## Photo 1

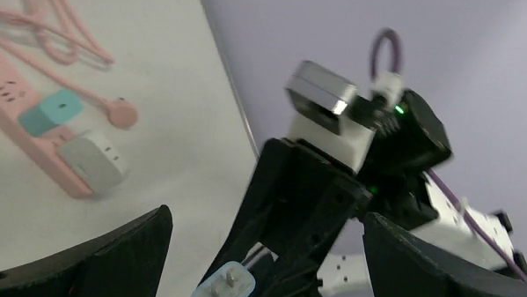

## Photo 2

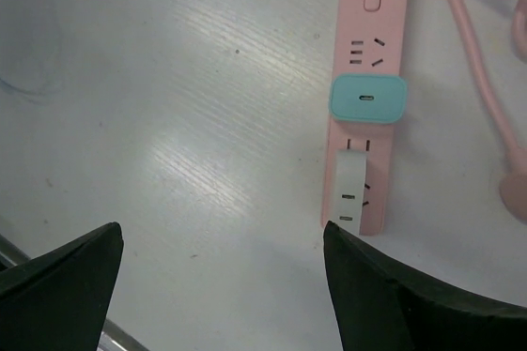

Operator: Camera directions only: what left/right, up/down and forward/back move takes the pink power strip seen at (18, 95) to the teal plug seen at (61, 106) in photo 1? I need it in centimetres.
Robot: right: 4.8cm; down: 1.2cm; back: 0.6cm
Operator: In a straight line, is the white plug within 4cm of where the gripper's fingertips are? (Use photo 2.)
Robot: no
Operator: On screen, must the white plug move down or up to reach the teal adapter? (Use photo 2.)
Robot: up
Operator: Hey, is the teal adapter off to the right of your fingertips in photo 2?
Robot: yes
